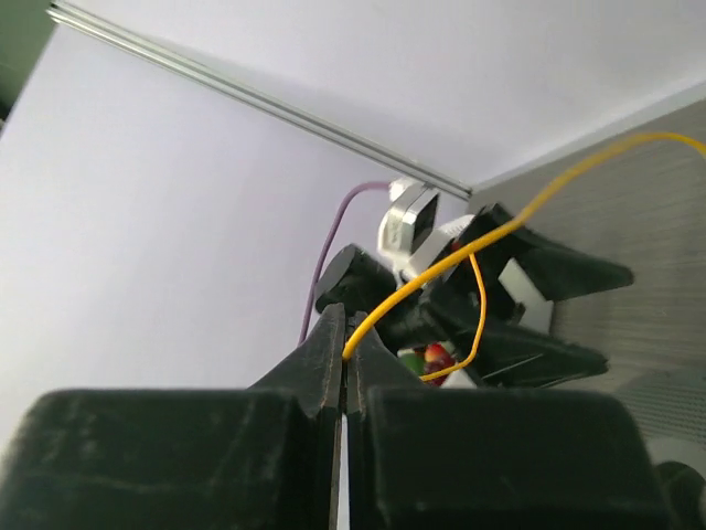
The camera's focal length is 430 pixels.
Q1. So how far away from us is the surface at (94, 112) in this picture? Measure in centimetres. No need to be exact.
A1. About 84 cm

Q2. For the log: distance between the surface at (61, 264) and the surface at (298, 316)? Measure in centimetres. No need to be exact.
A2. About 47 cm

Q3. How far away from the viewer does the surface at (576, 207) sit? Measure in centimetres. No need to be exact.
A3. About 65 cm

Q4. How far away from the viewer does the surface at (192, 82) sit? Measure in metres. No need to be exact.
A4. About 0.90 m

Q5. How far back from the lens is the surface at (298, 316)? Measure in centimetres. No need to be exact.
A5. About 94 cm

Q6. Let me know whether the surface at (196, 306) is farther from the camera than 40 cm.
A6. Yes

